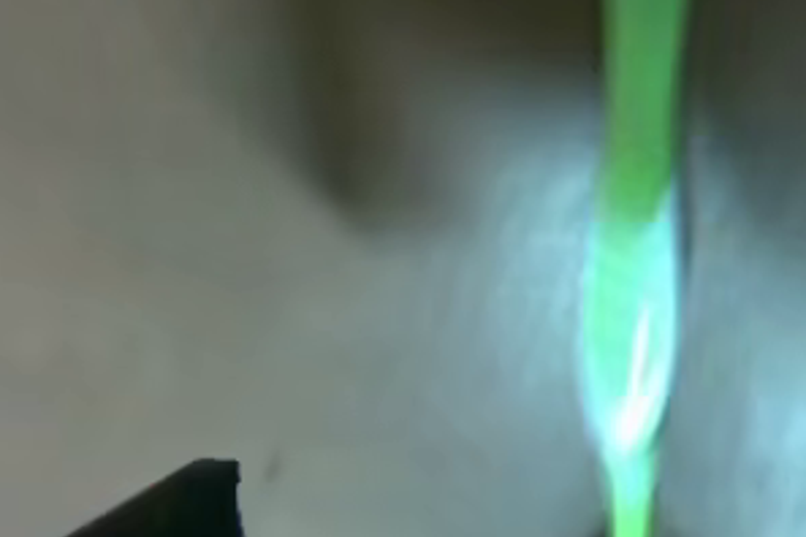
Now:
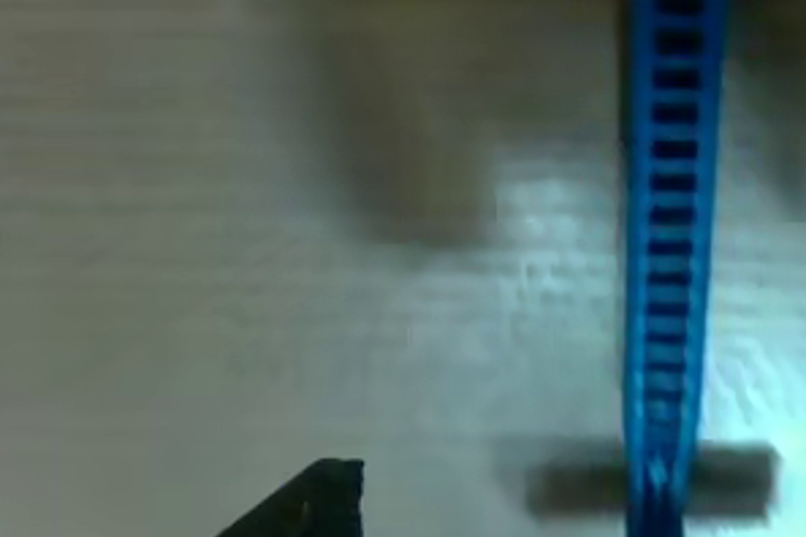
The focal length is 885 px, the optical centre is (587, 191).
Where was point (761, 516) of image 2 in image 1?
out of view
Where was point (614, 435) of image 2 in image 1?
out of view
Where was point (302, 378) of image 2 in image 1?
[768, 230]
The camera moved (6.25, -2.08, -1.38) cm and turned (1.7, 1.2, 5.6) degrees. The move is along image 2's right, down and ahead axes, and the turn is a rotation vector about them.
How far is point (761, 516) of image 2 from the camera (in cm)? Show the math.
Same point in image 1: out of view, so can't triangulate
Depth by eye ~ 13.4 cm
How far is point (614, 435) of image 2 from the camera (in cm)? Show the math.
Same point in image 1: out of view, so can't triangulate
Depth by eye ~ 12.9 cm
